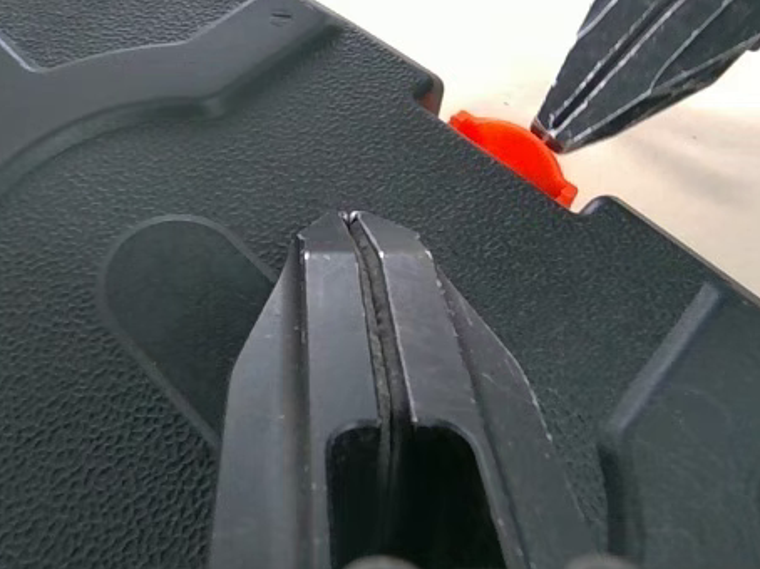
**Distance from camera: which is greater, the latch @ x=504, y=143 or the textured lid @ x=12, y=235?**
The latch.

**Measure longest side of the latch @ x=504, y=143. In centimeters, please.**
2.7 cm.

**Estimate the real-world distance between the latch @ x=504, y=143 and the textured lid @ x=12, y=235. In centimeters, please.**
8.9 cm.

